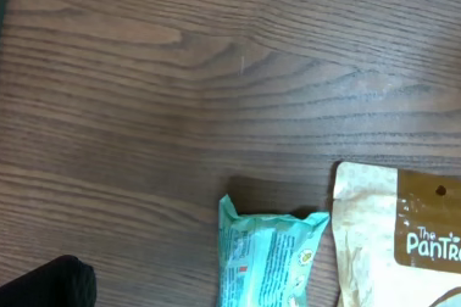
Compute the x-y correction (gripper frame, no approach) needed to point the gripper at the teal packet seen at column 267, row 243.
left: 7 mm, then down: 108 mm

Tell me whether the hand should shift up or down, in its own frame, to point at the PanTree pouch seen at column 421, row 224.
down

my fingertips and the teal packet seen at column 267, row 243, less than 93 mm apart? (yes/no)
no

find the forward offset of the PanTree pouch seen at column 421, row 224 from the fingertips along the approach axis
about 150 mm

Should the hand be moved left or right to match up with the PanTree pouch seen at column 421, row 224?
right

